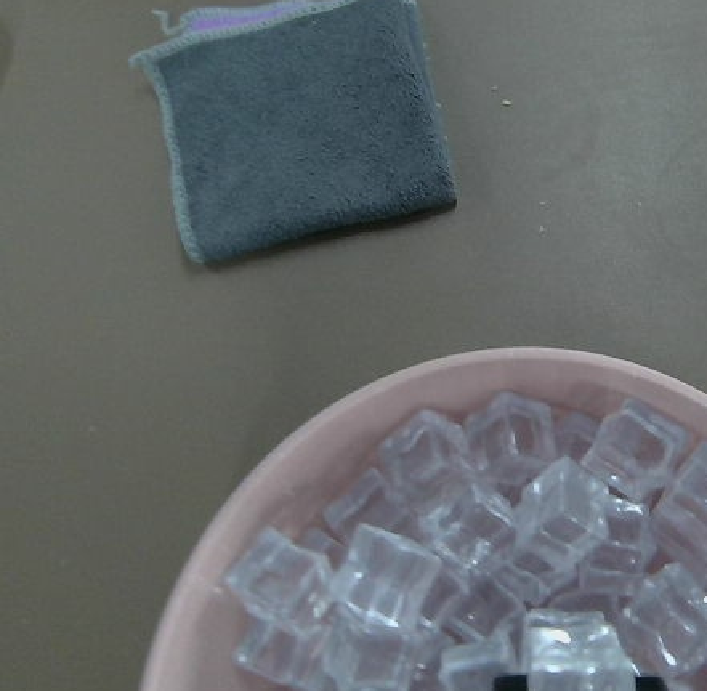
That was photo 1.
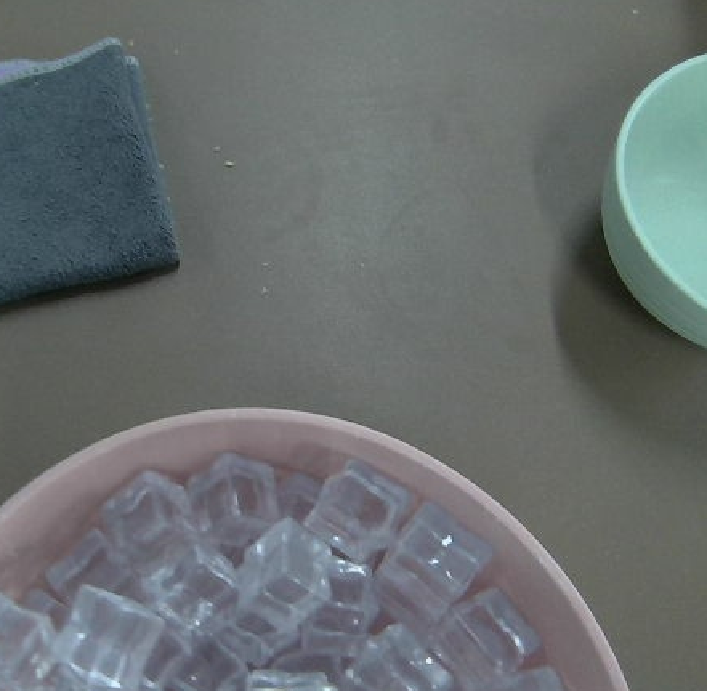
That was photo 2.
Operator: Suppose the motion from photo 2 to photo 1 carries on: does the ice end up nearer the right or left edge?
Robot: right
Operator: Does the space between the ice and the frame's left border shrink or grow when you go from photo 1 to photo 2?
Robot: shrink
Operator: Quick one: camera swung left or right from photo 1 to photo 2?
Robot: right
